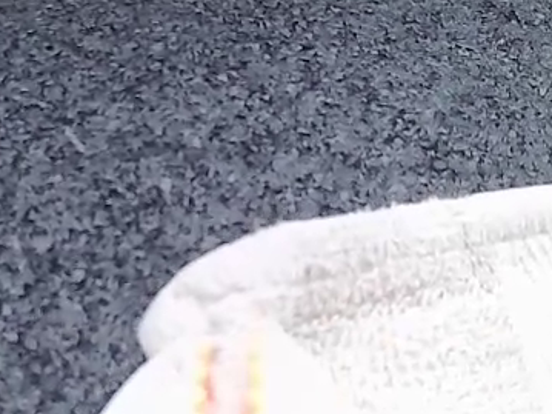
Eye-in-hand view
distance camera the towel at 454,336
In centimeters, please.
About 11.9 cm.
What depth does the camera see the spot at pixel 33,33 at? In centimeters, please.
I'd say 14.3 cm.
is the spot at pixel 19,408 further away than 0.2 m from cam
No.
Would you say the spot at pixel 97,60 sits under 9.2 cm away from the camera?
No.
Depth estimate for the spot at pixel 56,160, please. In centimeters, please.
Depth: 13.1 cm.
